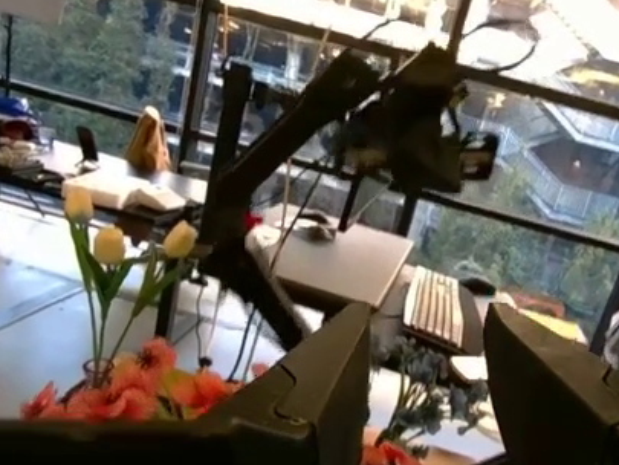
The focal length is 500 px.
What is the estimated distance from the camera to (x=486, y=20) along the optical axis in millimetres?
3123

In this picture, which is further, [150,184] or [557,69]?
[557,69]

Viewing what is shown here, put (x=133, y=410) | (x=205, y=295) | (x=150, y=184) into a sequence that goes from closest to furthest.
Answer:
(x=133, y=410) → (x=150, y=184) → (x=205, y=295)

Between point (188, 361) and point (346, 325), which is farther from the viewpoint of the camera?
point (188, 361)

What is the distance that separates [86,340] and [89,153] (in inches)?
33.21

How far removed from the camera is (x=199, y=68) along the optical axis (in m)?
3.473

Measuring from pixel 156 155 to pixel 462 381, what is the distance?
2265 millimetres

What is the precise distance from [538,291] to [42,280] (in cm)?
316.6

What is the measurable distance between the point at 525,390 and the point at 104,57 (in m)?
4.006

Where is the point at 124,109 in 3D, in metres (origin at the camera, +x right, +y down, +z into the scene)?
(-1.267, -0.855, 3.677)

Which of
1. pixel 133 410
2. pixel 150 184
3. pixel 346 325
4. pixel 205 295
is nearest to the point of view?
pixel 346 325

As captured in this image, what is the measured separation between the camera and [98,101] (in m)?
3.699

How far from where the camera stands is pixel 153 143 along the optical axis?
109.13 inches

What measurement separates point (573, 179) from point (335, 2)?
202.1 centimetres

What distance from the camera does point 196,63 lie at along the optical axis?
347.2cm

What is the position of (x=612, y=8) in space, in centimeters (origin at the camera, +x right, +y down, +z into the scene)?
(194.4, -145.1, 294.0)

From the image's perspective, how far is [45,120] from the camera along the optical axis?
379.3 cm

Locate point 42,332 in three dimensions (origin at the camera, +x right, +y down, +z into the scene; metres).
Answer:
(-1.172, 0.447, 2.376)

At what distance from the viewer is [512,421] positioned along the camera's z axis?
8.2 centimetres

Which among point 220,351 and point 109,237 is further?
point 220,351

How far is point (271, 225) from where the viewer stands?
4.515ft

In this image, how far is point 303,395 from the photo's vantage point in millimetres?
66

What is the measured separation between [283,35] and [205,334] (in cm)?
202.0
